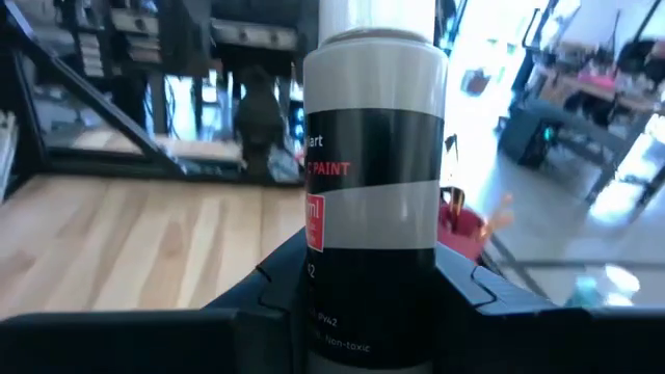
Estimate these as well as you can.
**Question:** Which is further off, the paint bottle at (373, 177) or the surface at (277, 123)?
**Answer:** That's the surface at (277, 123).

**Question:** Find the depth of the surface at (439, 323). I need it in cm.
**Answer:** Roughly 7.8cm.

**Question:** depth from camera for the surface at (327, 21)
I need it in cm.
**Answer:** 7.6cm from the camera.

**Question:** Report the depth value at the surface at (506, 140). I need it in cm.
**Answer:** 343.9cm or so.

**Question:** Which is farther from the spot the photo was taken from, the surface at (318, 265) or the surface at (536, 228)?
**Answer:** The surface at (536, 228) is farther.

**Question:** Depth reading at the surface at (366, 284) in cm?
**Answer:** It's about 7.0cm away.

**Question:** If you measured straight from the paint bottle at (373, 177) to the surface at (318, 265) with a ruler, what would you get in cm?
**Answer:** Best guess: 2.3cm.

